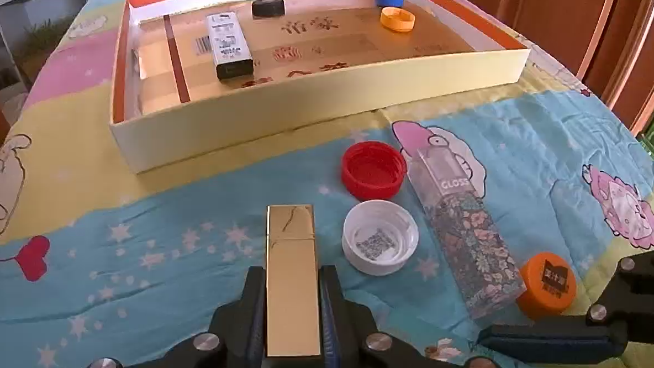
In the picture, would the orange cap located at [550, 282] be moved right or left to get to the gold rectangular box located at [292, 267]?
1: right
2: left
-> 2: left
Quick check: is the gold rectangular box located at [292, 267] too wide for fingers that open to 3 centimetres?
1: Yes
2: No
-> 2: No
